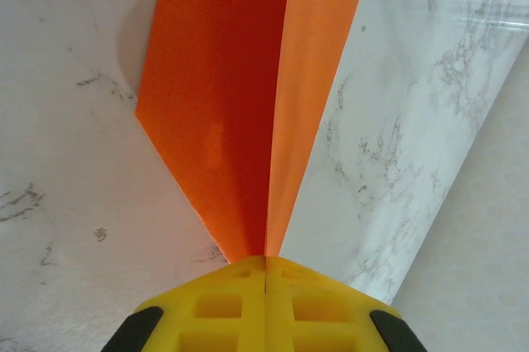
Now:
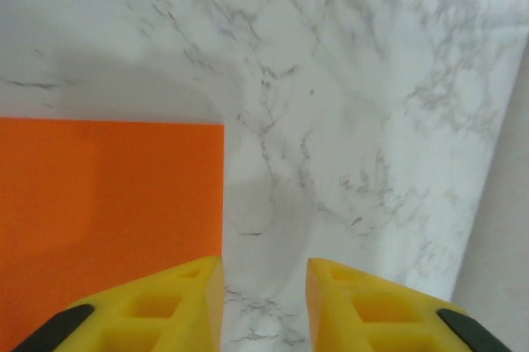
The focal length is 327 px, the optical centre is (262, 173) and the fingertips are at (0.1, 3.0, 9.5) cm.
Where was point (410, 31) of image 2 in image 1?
out of view
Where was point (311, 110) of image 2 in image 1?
[358, 50]
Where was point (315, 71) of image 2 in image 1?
[373, 3]
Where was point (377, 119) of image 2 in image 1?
[407, 79]
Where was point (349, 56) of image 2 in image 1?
out of view
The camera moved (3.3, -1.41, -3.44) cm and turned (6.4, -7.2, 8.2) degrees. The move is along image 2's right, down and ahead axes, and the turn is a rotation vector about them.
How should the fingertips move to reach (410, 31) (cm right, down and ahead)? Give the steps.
Same point in image 1: out of view, so can't triangulate
Depth ≈ 27.2 cm
Right of the camera ≈ 12.5 cm
Down from the camera ≈ -12.0 cm
Offset = (right, down, depth) - fingertips = (12.5, -12.0, 27.2) - (0.1, 3.0, 9.5) = (12.4, -15.0, 17.7) cm
Is that point where the fingertips would close? no
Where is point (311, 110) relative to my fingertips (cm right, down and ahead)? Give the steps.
Same point in image 1: (358, 50)
Lens distortion: small
Corrected for the turn = (358, 50) rotated by (-6.4, 7.2, -8.2) degrees = (383, 71)
Shift in x = 383 - 311 = 72 px
Pixels from centre = 383 - 262 = 121 px
Depth = (focal length · move right - pixels from centre · move ahead) / shift = (327 · 3.3 - 121 · (-3.44)) / 72 = (1079.1 - (-416.24)) / 72 = 1495.34 / 72 = 20.8 cm
Right of the camera = (x - centre x) · depth / focal length = (311 - 262) · 20.8 / 327 = 3.1 cm
Down from the camera = (y - centre y) · depth / focal length = (110 - 173) · 20.8 / 327 = -4.0 cm
Offset = (right, down, depth) - fingertips = (3.1, -4.0, 20.8) - (0.1, 3.0, 9.5) = (3.0, -7.0, 11.3) cm
Is that point where the fingertips would close? no
